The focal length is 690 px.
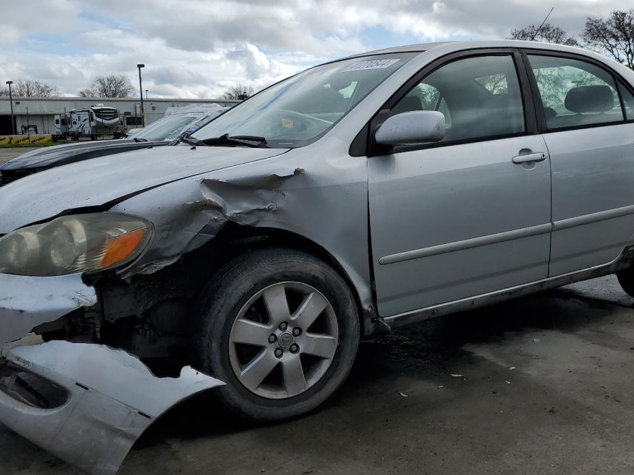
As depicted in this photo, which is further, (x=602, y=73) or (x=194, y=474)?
(x=602, y=73)

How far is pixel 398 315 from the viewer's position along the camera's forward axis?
3.07 m

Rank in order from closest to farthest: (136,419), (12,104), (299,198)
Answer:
(136,419) < (299,198) < (12,104)

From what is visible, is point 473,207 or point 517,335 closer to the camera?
point 473,207

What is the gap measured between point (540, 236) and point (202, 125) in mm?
2035

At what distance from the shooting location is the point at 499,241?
3268 mm

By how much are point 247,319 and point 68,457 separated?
31.1 inches

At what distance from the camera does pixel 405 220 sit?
9.74ft

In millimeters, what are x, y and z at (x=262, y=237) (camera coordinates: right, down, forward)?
(-218, -2, 2755)

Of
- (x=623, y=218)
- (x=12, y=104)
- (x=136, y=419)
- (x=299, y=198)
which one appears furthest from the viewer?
(x=12, y=104)

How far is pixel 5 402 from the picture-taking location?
238 centimetres

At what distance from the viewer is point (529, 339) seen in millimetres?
3799

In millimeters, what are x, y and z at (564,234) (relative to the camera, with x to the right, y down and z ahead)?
(1276, -15, 3533)

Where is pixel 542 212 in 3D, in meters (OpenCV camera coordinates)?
(1.12, -0.13, 3.40)

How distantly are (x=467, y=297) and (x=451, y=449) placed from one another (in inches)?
35.9

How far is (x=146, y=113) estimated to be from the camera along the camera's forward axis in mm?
67786

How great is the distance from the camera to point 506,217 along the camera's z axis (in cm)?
327

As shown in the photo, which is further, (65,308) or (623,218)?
(623,218)

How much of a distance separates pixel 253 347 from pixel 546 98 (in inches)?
80.7

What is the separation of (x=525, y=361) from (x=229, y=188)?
5.86 ft

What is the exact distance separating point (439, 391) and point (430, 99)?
4.46 ft

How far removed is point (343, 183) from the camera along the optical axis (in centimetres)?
284

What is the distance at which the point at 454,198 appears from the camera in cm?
308
